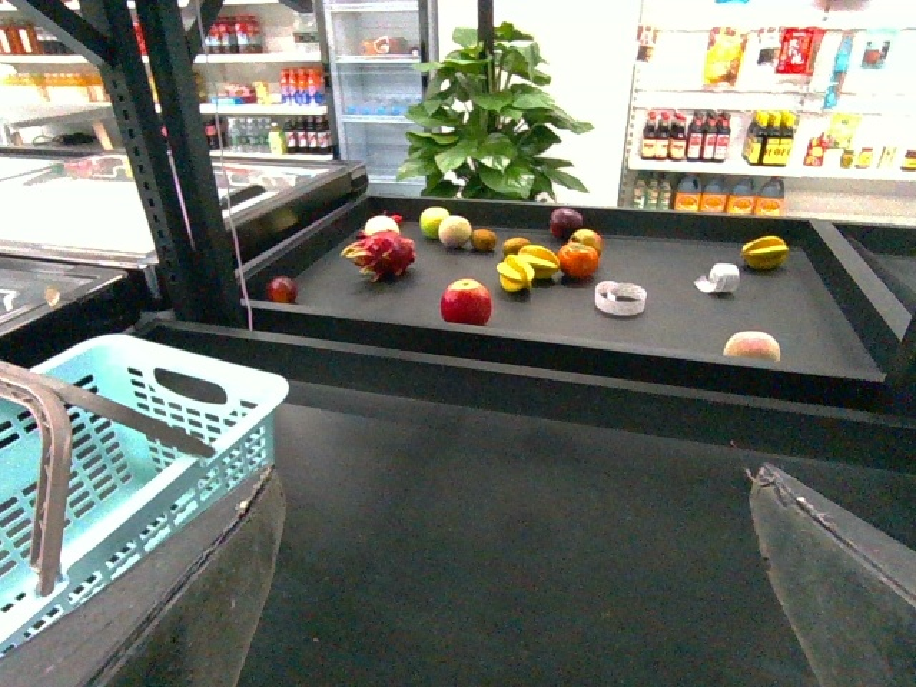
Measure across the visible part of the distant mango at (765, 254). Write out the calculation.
True size: about 7.8 cm
Endpoints: (757, 237), (773, 269)
Size in the image = sqrt((773 - 757)^2 + (269 - 237)^2) = 36 px
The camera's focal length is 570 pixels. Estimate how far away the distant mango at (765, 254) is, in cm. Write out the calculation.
Distance = focal length * true size / size in the image = 570 * 7.8 / 36 = 123.5 cm
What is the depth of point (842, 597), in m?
0.078
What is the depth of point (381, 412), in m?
0.824
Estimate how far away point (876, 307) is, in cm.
95.4
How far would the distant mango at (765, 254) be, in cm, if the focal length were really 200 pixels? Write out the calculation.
Distance = focal length * true size / size in the image = 200 * 7.8 / 36 = 43.3 cm
